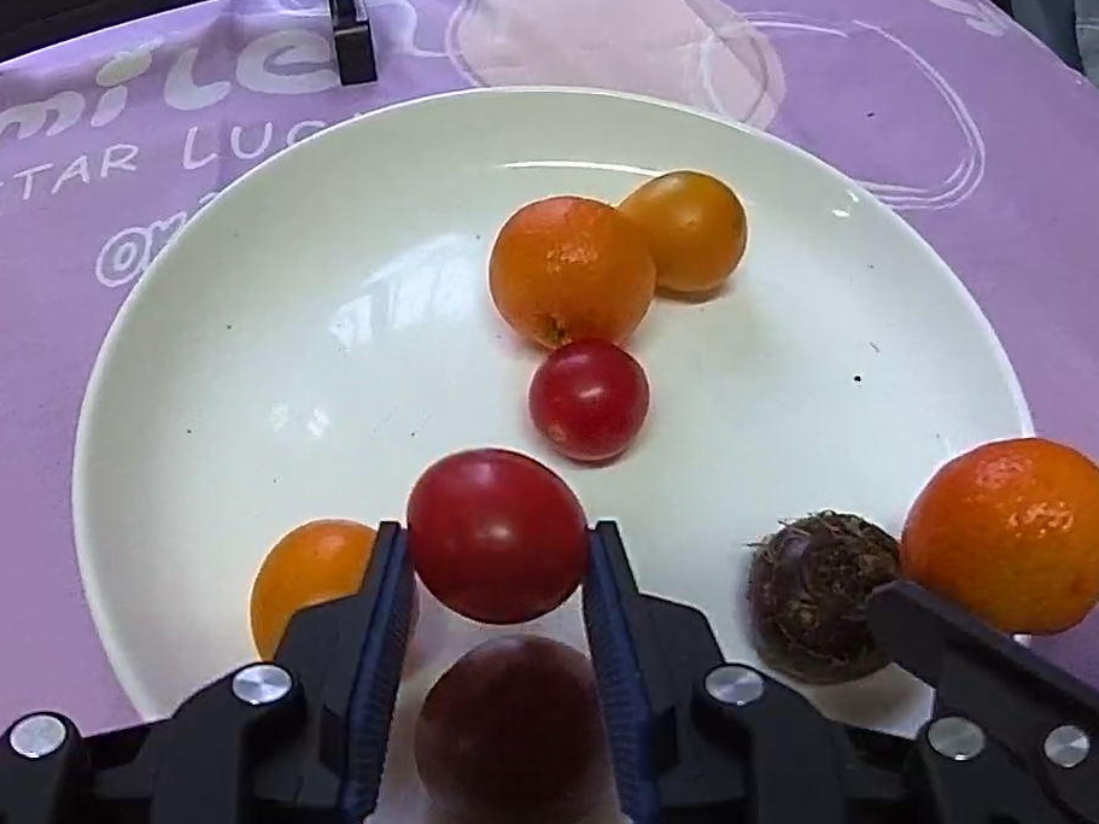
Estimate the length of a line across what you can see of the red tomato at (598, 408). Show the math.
Actual size ≈ 3.0 cm
Opposite edges: (541, 363), (636, 438)
Apparent size = √((636 - 541)² + (438 - 363)²) = 121 px
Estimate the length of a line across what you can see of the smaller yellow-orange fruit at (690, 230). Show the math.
Actual size ≈ 3.9 cm
Opposite edges: (664, 175), (719, 289)
Apparent size = √((719 - 664)² + (289 - 175)²) = 127 px
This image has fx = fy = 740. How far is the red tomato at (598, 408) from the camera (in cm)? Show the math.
Distance = focal length × actual size / apparent size = 740 × 3.0 / 121 = 18.3 cm
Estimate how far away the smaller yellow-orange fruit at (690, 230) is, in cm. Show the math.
Distance = focal length × actual size / apparent size = 740 × 3.9 / 127 = 22.7 cm
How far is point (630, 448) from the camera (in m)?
0.199
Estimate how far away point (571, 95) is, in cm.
25.4
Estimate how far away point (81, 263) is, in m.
0.246
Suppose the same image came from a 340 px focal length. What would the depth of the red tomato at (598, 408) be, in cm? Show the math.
Distance = focal length × actual size / apparent size = 340 × 3.0 / 121 = 8.4 cm
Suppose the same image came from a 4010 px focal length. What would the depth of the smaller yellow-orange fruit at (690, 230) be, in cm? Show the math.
Distance = focal length × actual size / apparent size = 4010 × 3.9 / 127 = 123.1 cm
